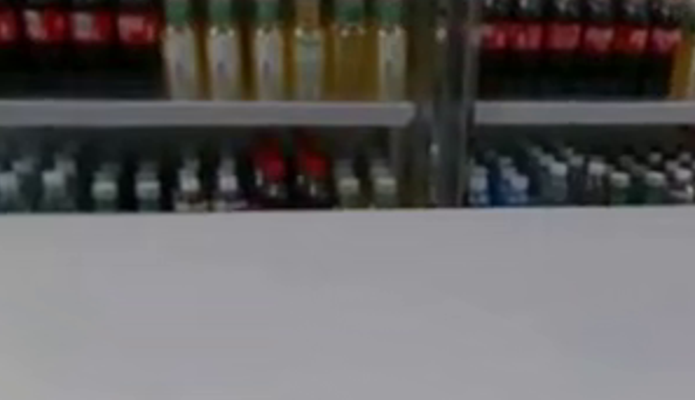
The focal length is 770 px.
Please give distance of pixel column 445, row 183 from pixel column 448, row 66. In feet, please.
0.7
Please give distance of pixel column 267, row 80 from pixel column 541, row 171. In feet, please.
1.9
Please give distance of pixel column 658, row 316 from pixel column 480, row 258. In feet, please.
0.4
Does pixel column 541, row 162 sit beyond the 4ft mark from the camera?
Yes.
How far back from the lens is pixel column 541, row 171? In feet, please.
5.1
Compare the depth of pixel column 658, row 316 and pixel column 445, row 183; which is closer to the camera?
pixel column 658, row 316
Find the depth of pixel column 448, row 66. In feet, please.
4.3
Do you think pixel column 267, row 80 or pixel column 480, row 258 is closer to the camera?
pixel column 480, row 258
